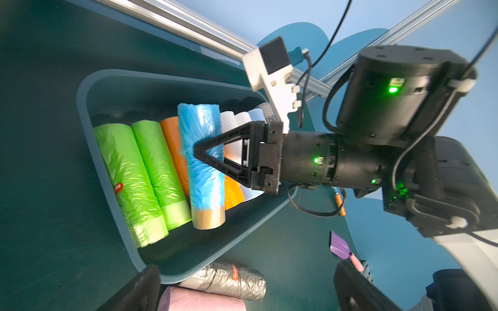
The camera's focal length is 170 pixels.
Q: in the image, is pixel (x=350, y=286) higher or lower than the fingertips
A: lower
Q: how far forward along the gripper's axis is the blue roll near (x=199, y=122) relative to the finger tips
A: 12.8 cm
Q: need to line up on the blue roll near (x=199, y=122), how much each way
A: 5.0 cm to the left, then 4.3 cm up
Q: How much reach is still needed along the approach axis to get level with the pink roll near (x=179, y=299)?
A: 6.2 cm
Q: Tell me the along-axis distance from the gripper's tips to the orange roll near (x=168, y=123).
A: 20.4 cm
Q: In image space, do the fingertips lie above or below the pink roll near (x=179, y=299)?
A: above
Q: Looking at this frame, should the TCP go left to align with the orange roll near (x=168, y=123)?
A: yes
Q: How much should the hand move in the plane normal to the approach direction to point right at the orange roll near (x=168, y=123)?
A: 11.7 cm to the left, then 2.4 cm up
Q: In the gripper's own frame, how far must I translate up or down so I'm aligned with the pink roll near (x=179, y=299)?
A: 14.7 cm down
